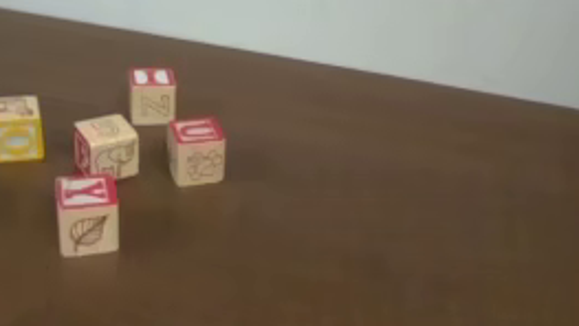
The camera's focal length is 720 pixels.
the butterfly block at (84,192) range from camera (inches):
15
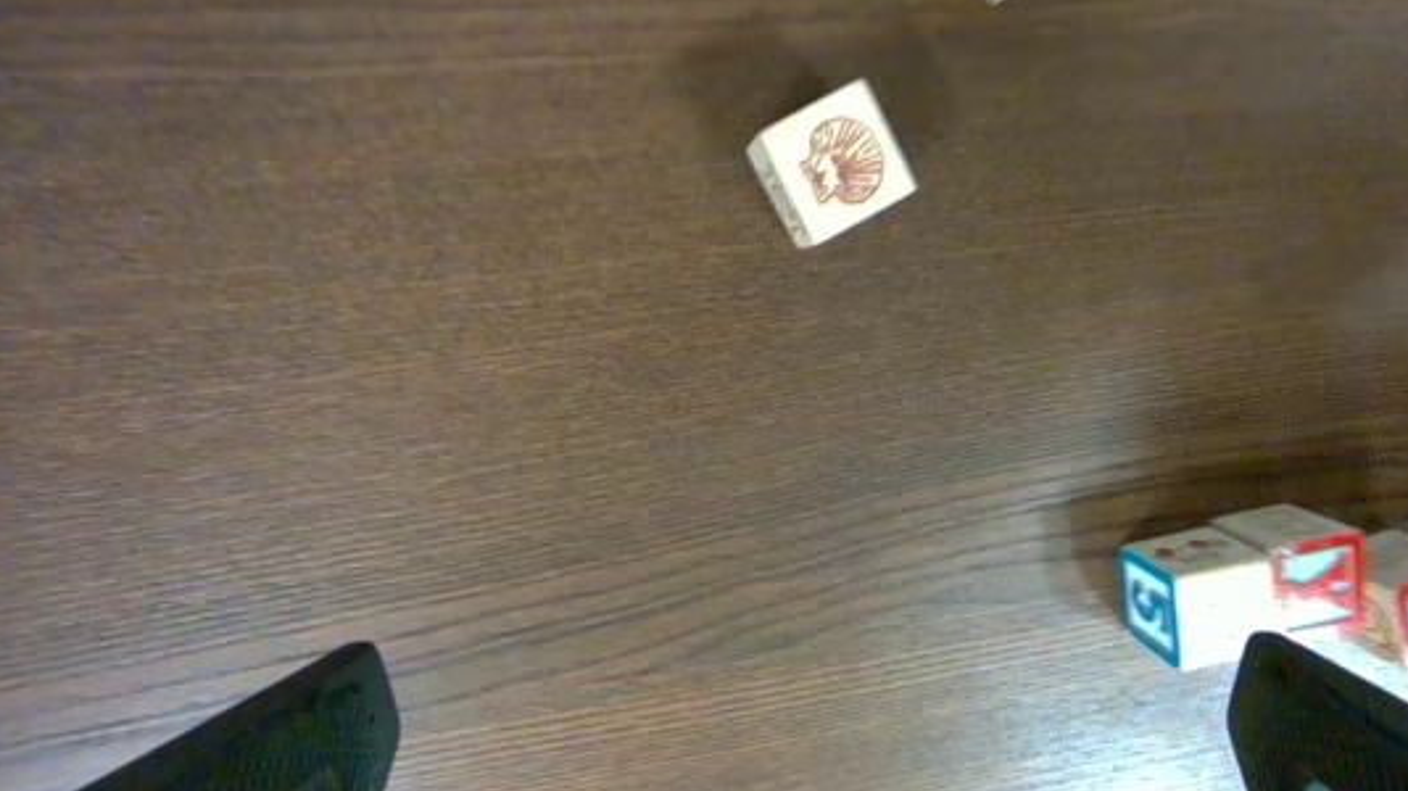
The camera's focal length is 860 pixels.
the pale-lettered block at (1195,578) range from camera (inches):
9
